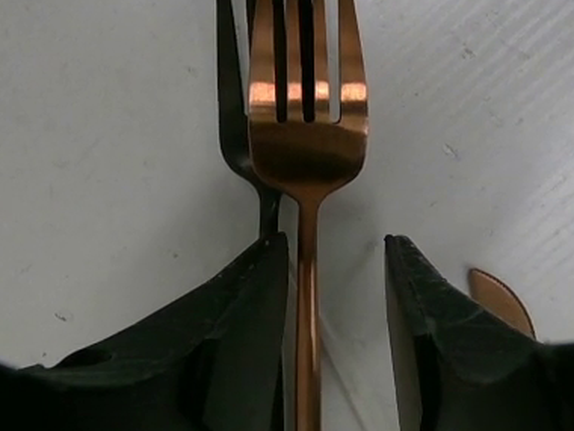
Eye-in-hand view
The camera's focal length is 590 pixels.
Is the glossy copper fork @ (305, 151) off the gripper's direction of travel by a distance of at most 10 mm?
No.
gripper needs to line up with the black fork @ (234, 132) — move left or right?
left
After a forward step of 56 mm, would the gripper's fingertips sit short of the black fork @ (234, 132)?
No.
